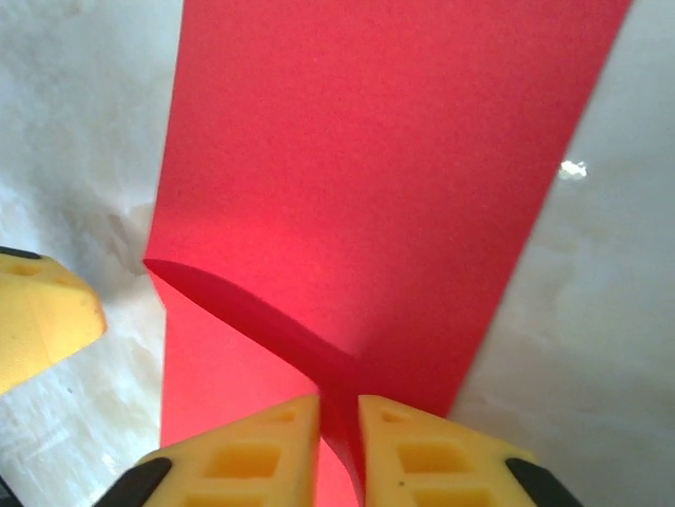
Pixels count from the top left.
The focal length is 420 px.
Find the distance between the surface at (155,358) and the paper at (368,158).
11.3 cm.

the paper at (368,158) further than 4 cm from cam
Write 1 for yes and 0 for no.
1

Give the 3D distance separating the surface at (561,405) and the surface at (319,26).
8.4 cm.

